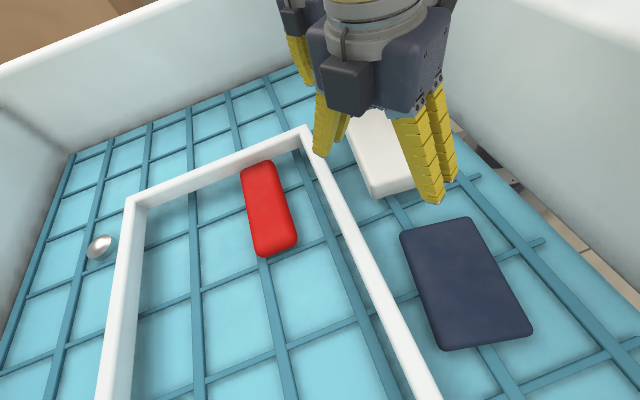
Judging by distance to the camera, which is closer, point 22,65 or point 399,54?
point 399,54

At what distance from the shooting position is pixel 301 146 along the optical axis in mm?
499

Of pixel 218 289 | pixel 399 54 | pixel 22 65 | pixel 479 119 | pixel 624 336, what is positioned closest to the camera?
pixel 399 54

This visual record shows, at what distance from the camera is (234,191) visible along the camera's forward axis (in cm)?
50.6

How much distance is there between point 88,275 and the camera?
47.2cm

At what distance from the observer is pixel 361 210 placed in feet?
1.383

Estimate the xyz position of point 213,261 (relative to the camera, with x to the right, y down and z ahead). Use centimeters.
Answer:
(-17.3, 10.0, 43.0)

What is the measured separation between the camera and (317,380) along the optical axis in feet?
1.015

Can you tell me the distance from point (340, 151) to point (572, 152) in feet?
1.056

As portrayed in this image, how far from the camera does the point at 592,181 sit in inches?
11.63

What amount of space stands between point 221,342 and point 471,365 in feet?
1.001

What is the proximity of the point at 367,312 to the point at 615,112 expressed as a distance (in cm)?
32.3

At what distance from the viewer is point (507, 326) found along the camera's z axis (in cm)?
28.1

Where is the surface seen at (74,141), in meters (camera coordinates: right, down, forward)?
(-0.662, -0.158, 0.714)

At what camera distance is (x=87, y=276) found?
471mm

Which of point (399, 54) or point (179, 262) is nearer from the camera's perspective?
point (399, 54)

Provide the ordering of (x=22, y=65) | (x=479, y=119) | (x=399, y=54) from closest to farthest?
1. (x=399, y=54)
2. (x=479, y=119)
3. (x=22, y=65)

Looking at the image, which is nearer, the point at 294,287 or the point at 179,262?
the point at 294,287

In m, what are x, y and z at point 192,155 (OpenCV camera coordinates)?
(-0.281, -0.098, 0.584)

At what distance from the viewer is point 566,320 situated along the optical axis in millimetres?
289

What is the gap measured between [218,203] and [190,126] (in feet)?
0.888

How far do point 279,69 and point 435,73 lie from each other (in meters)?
0.649

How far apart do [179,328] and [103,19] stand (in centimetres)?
181.3
